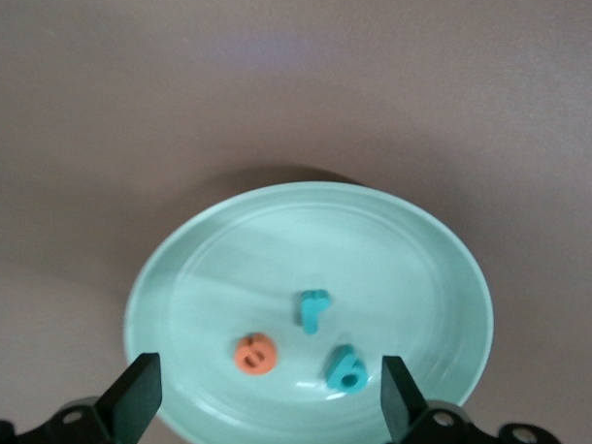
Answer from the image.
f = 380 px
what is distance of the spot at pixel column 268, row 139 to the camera 18.6 cm
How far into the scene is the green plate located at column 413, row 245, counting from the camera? 20.0 cm
